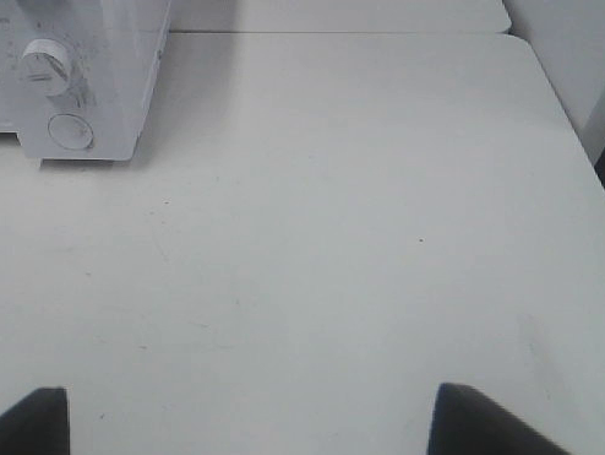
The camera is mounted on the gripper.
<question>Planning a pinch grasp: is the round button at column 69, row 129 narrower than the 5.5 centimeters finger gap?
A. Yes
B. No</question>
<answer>A</answer>
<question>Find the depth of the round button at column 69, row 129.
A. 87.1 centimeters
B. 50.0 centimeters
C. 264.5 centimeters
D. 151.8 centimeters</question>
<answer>B</answer>
